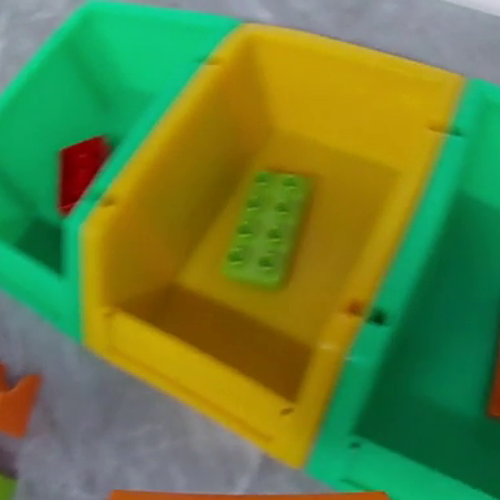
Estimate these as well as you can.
> If you covered the half of the photo that doesn't show the part of the yellow bin at column 344, row 115, which half would stay visible, right or left?
right
> Which word should not go in the gap of 'in real life, the yellow bin at column 344, row 115 is ___ than the lime end brick at column 261, row 253', bigger or smaller?
smaller
